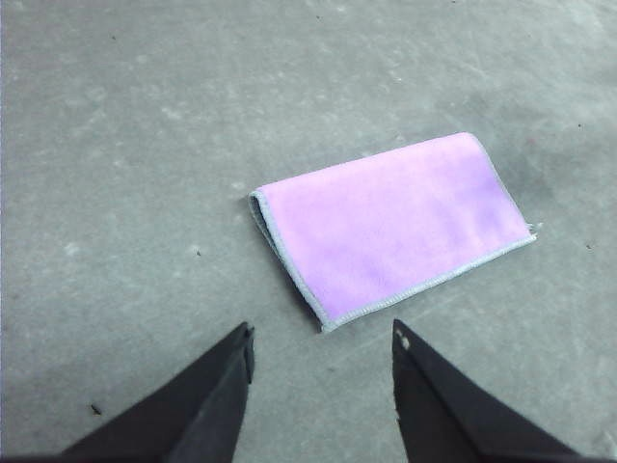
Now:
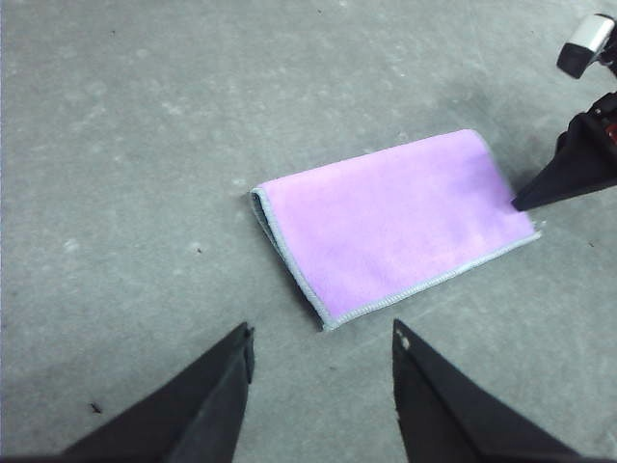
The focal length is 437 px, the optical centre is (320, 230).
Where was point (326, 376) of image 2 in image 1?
[324, 377]
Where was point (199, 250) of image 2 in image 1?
[198, 253]
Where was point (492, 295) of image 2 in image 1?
[489, 296]
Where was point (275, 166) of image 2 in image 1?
[273, 169]
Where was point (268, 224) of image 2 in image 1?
[267, 227]
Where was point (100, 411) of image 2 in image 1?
[100, 412]
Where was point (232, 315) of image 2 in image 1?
[231, 317]
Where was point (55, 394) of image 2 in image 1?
[55, 395]
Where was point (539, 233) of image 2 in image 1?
[536, 235]
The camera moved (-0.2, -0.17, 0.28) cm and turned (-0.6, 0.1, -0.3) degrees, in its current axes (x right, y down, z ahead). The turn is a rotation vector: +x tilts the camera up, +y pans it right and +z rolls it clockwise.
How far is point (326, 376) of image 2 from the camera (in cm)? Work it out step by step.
Match in image 1: (324, 377)
Lens distortion: small
Without the rotation = (324, 377) rotated by (0.6, -0.1, 0.3) degrees = (322, 372)
Shift in x = 322 − 326 = -4 px, too small to triangulate
Estimated depth ≈ 28.7 cm
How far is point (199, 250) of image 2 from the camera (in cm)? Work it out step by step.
Match in image 1: (198, 253)
Lens distortion: small
Without the rotation = (198, 253) rotated by (0.6, -0.1, 0.3) degrees = (197, 248)
Shift in x = 197 − 199 = -2 px, too small to triangulate
Estimated depth ≈ 31.3 cm
